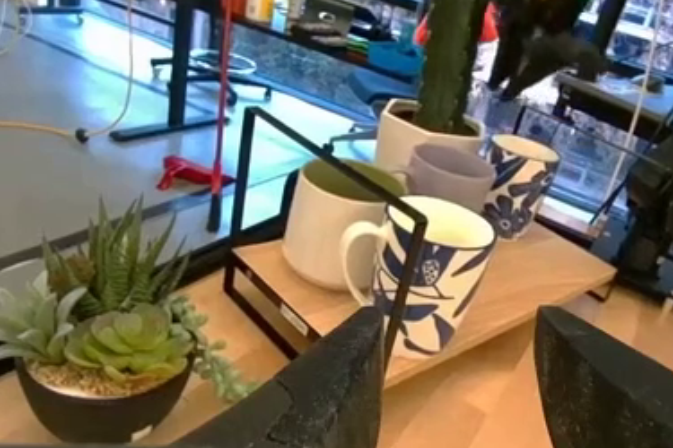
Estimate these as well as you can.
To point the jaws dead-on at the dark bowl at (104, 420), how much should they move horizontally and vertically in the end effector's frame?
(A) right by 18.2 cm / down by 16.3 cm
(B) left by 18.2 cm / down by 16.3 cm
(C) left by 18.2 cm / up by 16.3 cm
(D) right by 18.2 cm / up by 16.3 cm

(B) left by 18.2 cm / down by 16.3 cm

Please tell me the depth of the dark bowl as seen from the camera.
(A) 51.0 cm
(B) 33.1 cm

(B) 33.1 cm

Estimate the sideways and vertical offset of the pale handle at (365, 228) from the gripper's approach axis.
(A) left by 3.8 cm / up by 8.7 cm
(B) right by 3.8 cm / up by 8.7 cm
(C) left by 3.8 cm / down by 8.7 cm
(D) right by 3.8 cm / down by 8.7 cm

(C) left by 3.8 cm / down by 8.7 cm

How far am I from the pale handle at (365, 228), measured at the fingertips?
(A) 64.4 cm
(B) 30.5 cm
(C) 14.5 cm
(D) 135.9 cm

(B) 30.5 cm

